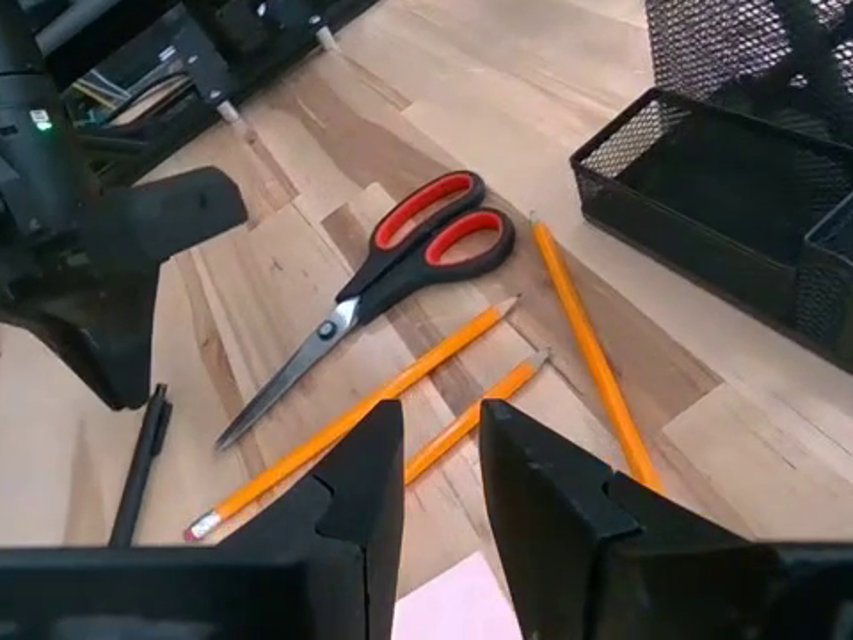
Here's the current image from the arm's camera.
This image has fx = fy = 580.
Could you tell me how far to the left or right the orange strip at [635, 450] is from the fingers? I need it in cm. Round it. Right by 7 cm
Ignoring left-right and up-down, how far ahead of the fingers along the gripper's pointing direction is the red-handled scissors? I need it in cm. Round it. 19 cm
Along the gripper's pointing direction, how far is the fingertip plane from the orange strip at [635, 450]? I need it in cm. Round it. 8 cm
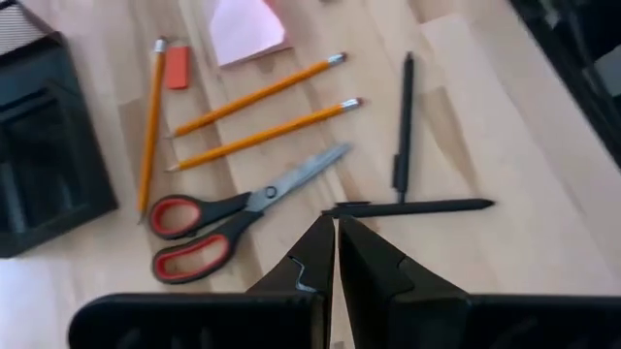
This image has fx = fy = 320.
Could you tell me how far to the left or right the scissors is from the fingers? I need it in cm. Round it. Left by 7 cm
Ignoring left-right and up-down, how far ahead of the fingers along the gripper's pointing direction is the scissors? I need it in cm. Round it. 15 cm
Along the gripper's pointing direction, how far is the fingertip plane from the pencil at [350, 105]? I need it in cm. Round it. 19 cm
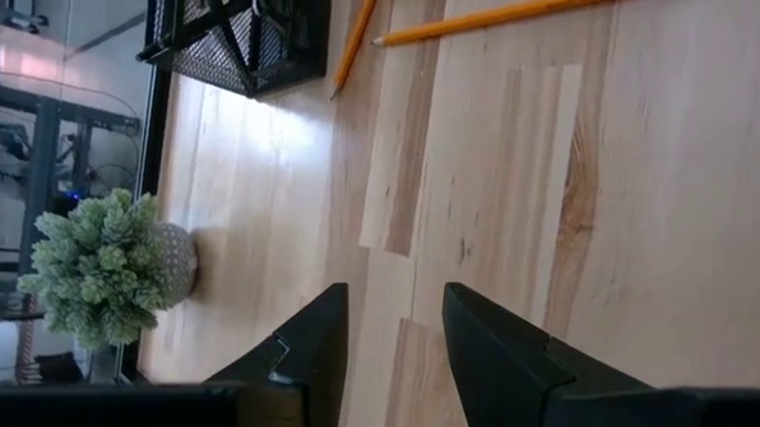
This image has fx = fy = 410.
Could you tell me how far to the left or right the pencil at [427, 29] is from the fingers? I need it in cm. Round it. Right by 3 cm
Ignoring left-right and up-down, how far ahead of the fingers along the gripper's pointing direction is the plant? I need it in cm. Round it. 21 cm
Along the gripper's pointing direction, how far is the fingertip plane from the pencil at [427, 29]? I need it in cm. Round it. 19 cm
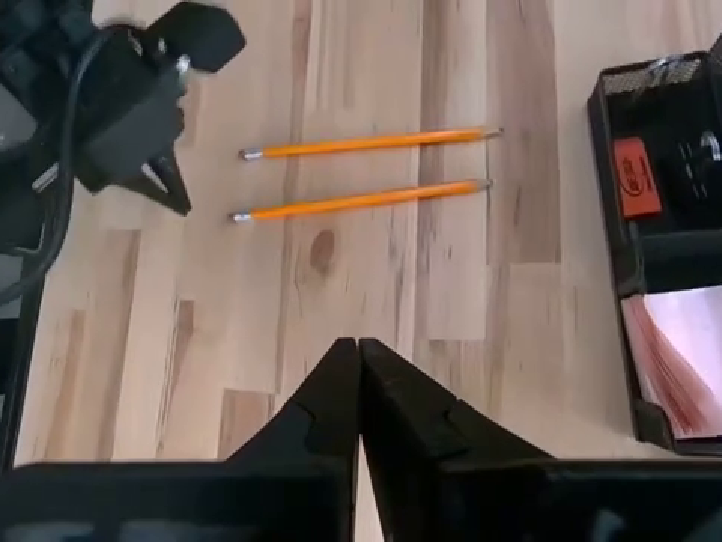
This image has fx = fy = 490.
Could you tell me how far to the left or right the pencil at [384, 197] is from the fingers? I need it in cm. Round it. Right by 3 cm
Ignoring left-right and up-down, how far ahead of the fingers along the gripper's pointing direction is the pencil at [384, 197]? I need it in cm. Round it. 23 cm
